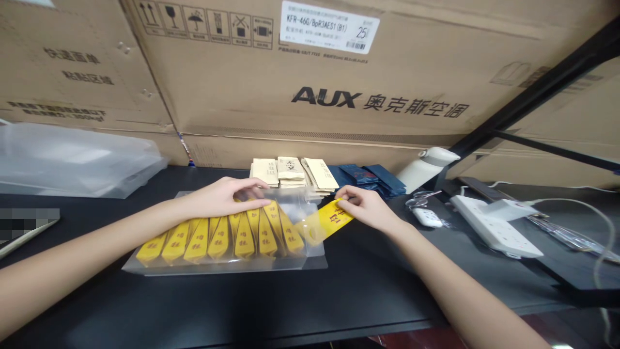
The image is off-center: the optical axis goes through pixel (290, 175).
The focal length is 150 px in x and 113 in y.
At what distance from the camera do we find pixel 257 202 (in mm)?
241

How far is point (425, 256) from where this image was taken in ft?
0.704

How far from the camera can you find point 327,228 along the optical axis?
270mm

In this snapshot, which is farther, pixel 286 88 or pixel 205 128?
pixel 205 128

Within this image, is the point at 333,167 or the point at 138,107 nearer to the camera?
the point at 138,107

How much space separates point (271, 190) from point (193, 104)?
271 millimetres

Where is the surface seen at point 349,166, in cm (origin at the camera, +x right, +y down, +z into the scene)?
(16.8, -3.3, 43.4)

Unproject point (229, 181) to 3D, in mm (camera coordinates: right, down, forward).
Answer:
(-93, 13, 234)

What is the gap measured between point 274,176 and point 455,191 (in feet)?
2.216

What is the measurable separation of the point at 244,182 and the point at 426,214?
16.52 inches

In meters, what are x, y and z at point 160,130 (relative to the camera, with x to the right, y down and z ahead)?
(-0.284, -0.130, 0.333)

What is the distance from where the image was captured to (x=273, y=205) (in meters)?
0.264

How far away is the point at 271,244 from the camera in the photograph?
211mm

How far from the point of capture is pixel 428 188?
484 mm

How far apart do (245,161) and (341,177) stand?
0.870 ft

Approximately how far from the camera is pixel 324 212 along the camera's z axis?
0.288 metres

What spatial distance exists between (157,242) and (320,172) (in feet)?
1.042

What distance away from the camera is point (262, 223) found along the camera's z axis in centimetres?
23.6

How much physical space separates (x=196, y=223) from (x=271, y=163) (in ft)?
0.751

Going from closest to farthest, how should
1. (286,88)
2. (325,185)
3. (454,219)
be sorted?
(286,88)
(325,185)
(454,219)

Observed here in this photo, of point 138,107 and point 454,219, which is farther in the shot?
point 454,219

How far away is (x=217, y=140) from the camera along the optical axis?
0.365m

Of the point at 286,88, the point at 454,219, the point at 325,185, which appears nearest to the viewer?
the point at 286,88
